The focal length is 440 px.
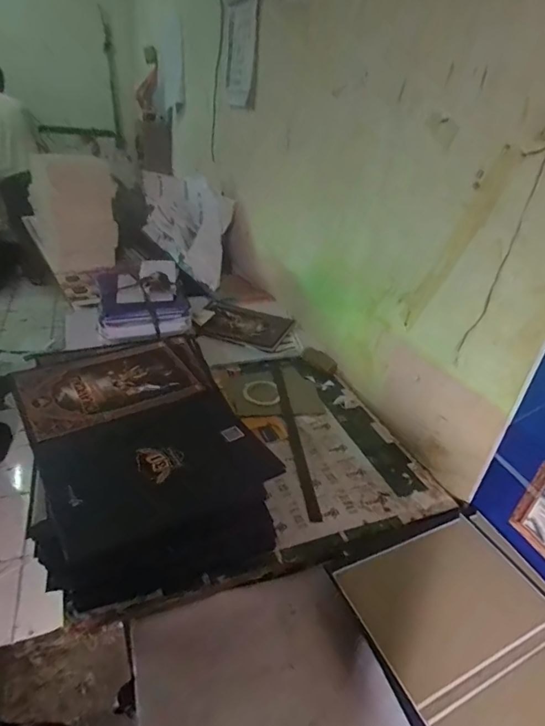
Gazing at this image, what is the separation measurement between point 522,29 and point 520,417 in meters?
0.586

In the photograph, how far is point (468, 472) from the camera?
846 millimetres

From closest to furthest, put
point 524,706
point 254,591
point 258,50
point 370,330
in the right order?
point 524,706
point 254,591
point 370,330
point 258,50

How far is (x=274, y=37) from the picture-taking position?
1353 mm

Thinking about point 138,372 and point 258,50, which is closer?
point 138,372

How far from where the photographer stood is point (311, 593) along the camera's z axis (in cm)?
71.9

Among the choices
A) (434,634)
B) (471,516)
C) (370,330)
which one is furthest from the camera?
(370,330)

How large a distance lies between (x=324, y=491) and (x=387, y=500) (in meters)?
0.122

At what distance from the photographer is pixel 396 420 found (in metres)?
1.036

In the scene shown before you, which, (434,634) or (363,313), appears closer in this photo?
(434,634)

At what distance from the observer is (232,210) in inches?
69.19

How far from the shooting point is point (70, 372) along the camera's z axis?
2.748ft

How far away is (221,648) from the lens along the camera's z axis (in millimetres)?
677

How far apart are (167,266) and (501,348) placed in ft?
3.322

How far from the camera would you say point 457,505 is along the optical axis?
0.862 m

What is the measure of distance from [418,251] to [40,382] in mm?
774

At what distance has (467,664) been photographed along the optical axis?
605mm

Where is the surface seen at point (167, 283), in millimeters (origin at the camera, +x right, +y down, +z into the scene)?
(-319, -242, 1331)

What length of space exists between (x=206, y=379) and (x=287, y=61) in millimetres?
1043

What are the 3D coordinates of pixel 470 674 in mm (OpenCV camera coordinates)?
(262, 414, 583)

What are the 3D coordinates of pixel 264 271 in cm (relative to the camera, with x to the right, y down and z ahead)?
(-3.2, -36.1, 173.6)

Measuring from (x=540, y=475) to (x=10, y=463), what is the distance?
7.279 feet

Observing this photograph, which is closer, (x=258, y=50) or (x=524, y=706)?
(x=524, y=706)
